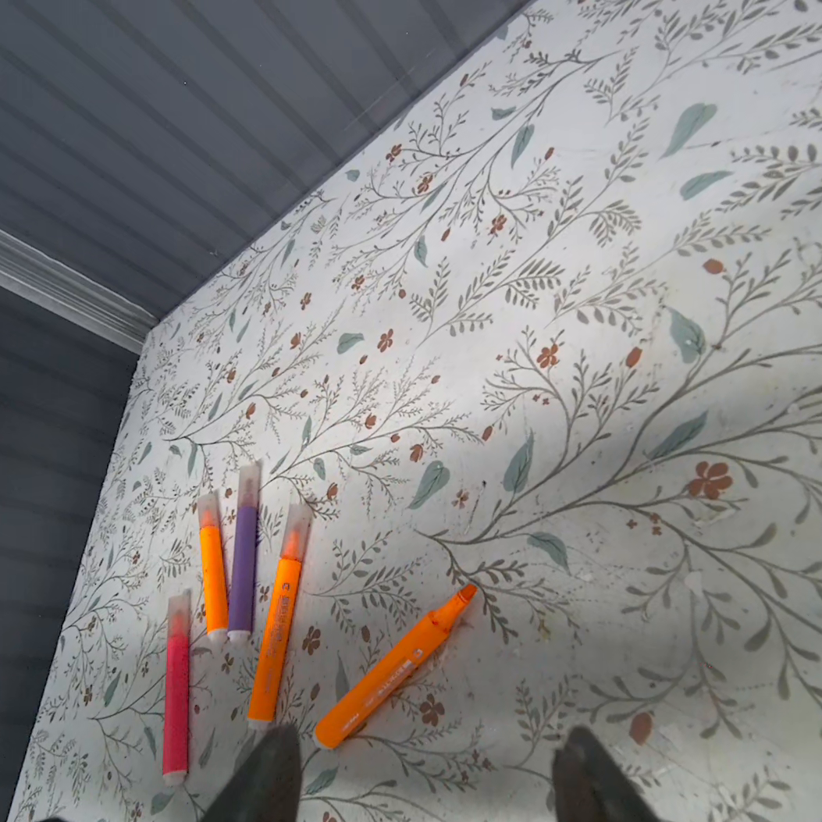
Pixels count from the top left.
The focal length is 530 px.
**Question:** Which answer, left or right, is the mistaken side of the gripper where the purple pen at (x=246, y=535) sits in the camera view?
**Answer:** right

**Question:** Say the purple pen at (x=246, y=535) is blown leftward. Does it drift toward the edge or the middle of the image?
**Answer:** the edge

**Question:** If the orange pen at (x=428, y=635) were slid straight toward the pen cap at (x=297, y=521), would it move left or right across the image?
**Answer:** left

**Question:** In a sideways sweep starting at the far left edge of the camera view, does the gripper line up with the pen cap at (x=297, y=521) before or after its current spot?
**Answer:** before

